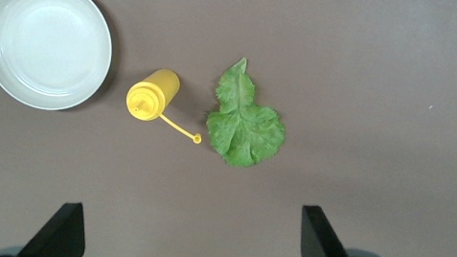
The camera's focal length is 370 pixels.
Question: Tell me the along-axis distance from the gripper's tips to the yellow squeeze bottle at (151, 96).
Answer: 27.4 cm

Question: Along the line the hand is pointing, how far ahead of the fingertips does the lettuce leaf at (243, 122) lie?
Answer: 40.7 cm

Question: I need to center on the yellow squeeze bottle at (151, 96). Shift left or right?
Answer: Left

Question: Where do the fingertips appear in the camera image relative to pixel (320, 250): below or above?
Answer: Above

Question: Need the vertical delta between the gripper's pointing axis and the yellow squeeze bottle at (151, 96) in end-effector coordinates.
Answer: Up: 0.8 cm

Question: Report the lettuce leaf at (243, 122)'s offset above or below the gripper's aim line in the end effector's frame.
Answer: Down: 5.4 cm

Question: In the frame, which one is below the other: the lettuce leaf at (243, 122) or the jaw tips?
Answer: The jaw tips

